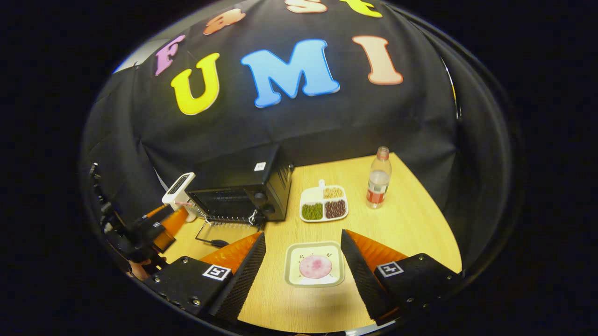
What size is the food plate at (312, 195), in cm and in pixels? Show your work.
True size ≈ 15.7 cm
Edges: (300, 203), (346, 197)
Size in pixels = √((346 − 300)² + (203 − 197)²) = 46 px
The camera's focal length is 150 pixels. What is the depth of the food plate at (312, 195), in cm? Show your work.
Depth = focal length × true size ÷ size in pixels = 150 × 15.7 ÷ 46 = 51.2 cm
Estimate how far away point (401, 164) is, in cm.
57.4
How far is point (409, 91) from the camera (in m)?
0.429
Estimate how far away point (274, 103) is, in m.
0.527
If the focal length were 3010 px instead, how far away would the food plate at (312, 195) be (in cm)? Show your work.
Depth = focal length × true size ÷ size in pixels = 3010 × 15.7 ÷ 46 = 1027.3 cm
